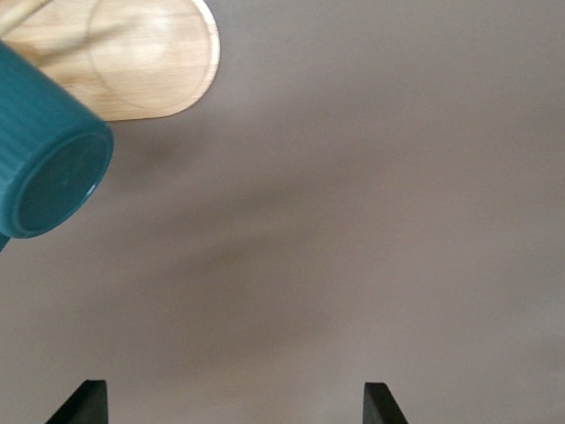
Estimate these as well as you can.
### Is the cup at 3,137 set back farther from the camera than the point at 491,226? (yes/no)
no

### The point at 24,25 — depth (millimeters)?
403

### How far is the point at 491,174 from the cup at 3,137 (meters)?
0.521

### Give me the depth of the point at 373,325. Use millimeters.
587

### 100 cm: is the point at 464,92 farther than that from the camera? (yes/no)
no

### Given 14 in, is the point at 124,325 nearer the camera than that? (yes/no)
no

